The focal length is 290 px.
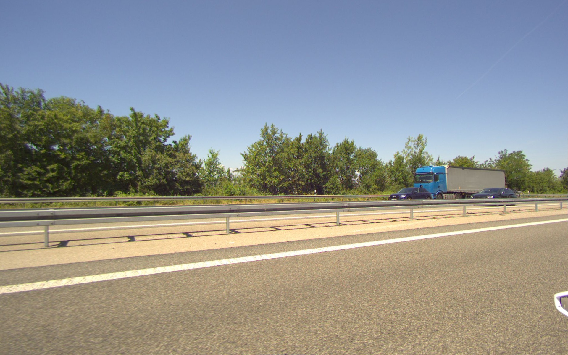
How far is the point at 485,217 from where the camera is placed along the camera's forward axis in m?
11.9

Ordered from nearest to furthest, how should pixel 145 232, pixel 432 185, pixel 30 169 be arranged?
1. pixel 145 232
2. pixel 30 169
3. pixel 432 185

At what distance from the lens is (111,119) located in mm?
27453

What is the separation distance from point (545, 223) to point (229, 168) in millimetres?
30449

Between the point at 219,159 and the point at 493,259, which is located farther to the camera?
the point at 219,159

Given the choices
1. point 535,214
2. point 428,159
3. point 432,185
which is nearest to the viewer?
point 535,214

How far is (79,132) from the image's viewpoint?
76.9ft

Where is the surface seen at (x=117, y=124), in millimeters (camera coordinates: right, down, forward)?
(-15206, -4781, 26278)

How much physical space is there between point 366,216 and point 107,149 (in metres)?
24.6

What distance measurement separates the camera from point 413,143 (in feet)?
173

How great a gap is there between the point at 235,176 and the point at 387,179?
77.1 ft

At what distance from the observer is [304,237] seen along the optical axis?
7158 mm

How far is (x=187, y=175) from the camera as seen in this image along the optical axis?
28.4 meters

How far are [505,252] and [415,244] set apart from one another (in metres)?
1.79

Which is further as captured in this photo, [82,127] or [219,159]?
[219,159]

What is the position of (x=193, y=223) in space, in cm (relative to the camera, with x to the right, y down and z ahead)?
(-293, 134, 918)

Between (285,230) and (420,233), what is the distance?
12.4ft

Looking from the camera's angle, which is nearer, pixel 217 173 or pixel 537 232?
pixel 537 232

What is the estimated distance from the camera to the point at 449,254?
19.6 ft

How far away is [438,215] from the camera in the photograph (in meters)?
12.8

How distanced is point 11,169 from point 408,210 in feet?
89.3

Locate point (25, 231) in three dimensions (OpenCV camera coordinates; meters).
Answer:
(-6.70, 1.27, 7.48)

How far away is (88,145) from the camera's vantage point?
24881 millimetres
